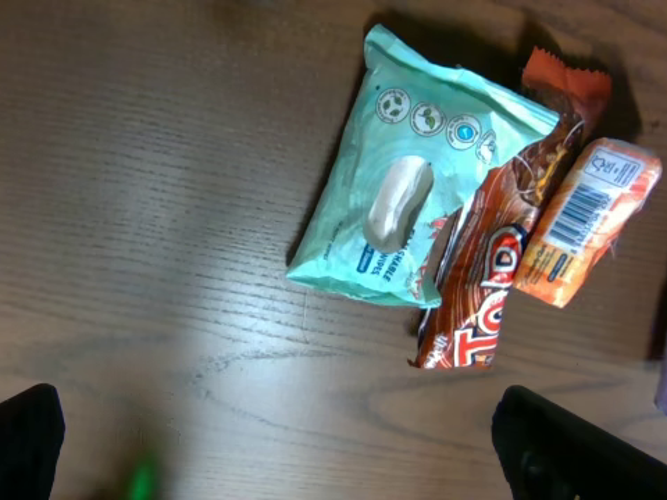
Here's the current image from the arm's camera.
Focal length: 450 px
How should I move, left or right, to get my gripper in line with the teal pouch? right
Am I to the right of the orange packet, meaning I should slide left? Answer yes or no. no
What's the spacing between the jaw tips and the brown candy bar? approx. 16.2 cm
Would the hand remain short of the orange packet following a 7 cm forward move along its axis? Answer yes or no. yes
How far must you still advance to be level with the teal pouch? approx. 11.3 cm
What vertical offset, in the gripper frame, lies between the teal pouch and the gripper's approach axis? 1.8 cm up
